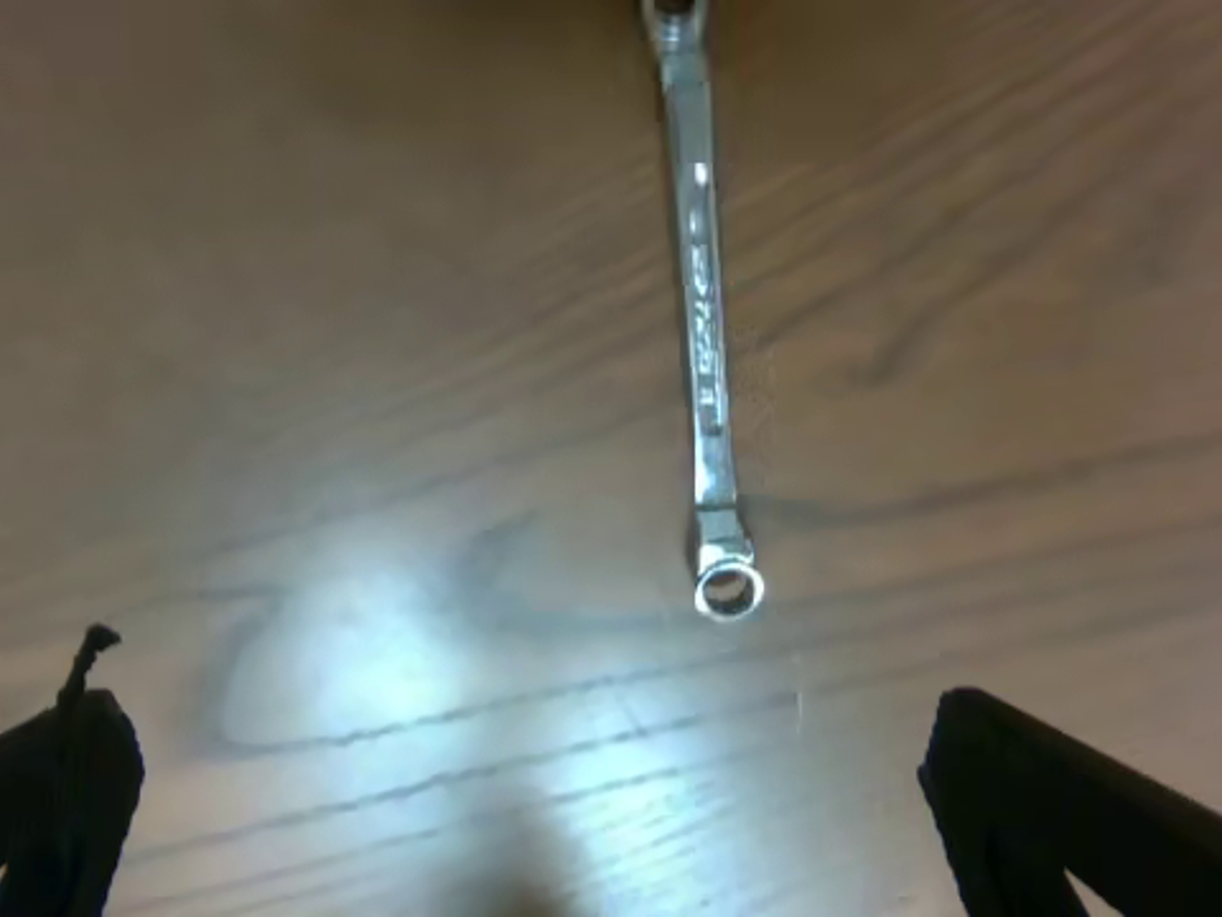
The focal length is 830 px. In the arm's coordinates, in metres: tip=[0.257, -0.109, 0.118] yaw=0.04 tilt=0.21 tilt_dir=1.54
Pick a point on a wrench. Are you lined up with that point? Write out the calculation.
Wrench: pixel (701, 332)
Going straight down, the gripper lands at: (519, 476)
Gap right in the picture ≈ 0.048 m
Gap up in the picture ≈ 0.039 m
Picture right, in the arm's axes = (cos(yaw), sin(yaw)) = (cos(0.04), sin(0.04)) = (0.999, 0.040)
Picture up, in the arm's axes = (-sin(yaw), cos(yaw)) = (-0.040, 0.999)
Move = gap right · picture right + gap up · picture up = 0.048 · (0.999, 0.040) + 0.039 · (-0.040, 0.999) = (0.046, 0.041) m
Target = tip + move = (0.257, -0.109) + (0.046, 0.041) = (0.303, -0.068) m
Distance to move = √(0.046² + 0.041²) = 0.062 m
Lined up (within 0.02 m)? 0.062 ≥ 0.02, so no
